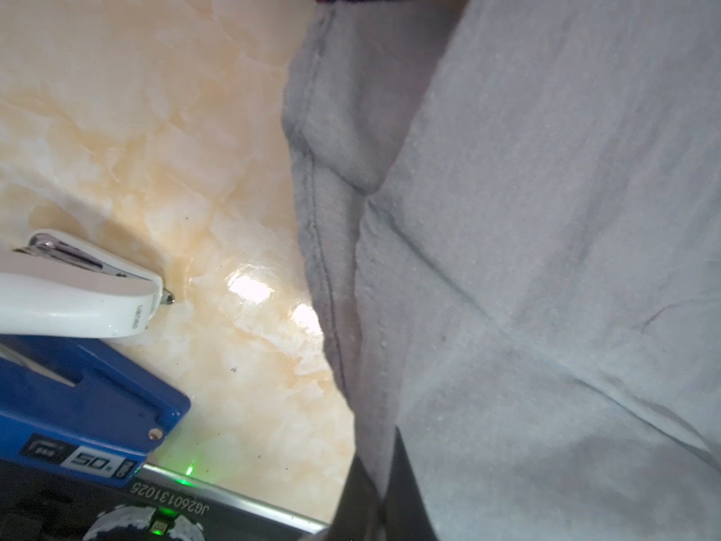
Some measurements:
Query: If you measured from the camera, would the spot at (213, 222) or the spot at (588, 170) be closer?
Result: The spot at (588, 170).
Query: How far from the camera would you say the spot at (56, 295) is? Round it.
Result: 12 centimetres.
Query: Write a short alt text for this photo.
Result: A gripper holds the edge of a piece of grey cloth on a shiny, marbled surface, with a white object and a blue object at the left.
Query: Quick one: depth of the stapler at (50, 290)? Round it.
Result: 12 centimetres.
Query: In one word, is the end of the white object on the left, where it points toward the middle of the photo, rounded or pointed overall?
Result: Rounded
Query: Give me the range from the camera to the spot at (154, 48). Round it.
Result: 13 centimetres.
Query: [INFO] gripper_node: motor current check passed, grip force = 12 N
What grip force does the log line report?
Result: The log line reports a grip force of 12 N.
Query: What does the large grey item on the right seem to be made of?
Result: Soft woven fabric
